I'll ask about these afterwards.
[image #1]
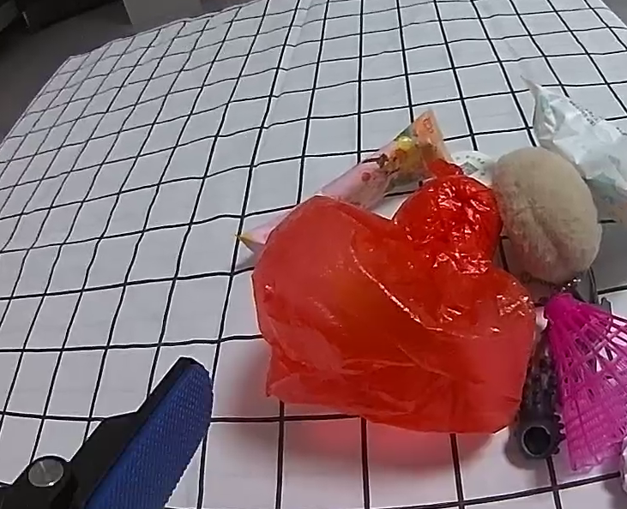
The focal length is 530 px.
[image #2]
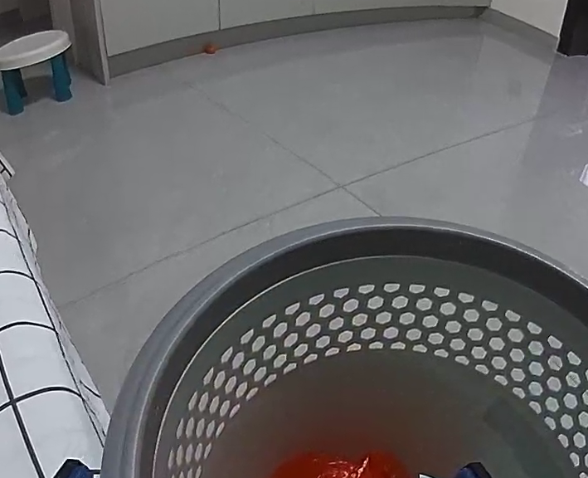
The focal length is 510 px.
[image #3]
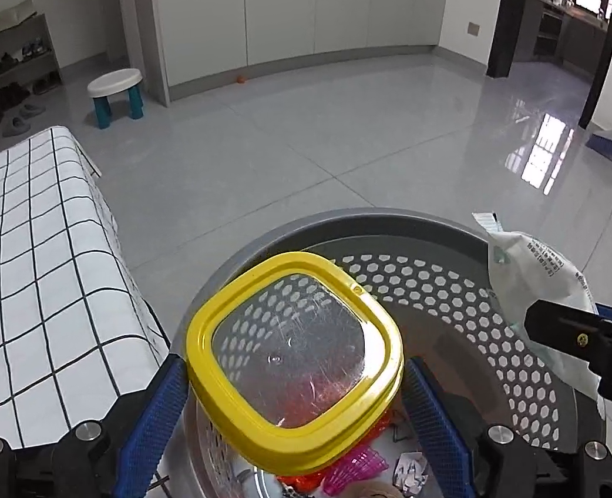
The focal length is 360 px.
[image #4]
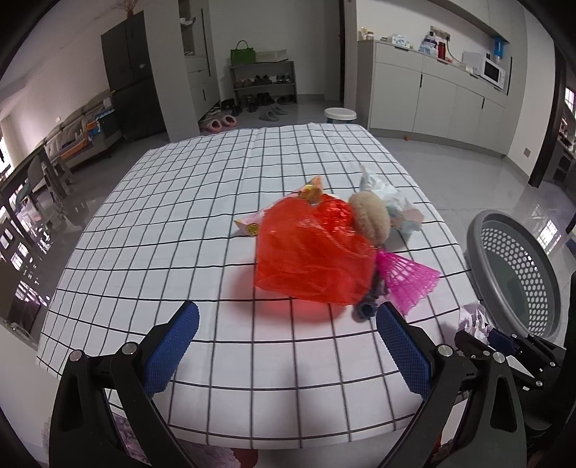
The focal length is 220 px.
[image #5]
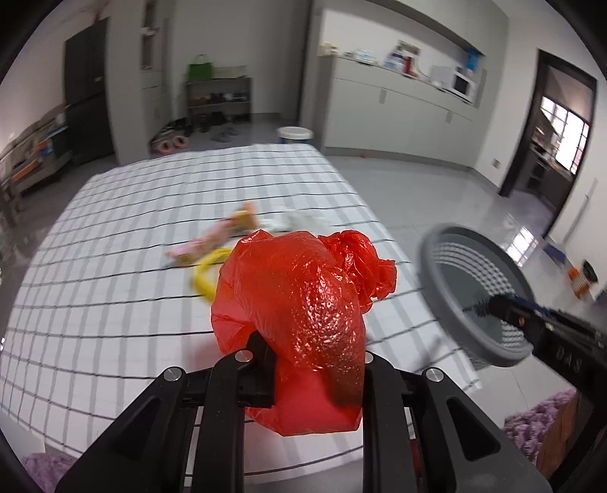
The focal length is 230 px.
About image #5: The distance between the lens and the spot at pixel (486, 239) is 34.8 cm.
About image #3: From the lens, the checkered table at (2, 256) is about 24.6 cm away.
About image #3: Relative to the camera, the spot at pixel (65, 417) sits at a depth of 15.9 cm.
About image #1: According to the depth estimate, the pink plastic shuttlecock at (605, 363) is 17.7 cm from the camera.
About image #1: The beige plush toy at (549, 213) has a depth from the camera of 20.4 cm.
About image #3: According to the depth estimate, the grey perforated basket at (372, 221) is 25.3 cm from the camera.
